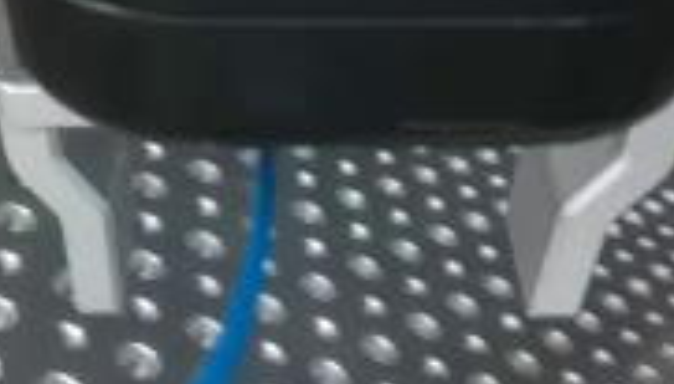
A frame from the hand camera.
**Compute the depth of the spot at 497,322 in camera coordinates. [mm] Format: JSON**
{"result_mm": 284}

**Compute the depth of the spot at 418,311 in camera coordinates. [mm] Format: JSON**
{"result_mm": 270}

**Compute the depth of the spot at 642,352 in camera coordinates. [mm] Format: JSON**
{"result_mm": 313}

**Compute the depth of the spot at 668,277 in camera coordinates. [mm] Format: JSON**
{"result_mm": 359}

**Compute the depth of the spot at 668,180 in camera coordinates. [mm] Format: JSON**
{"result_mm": 425}

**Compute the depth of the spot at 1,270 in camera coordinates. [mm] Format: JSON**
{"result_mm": 212}

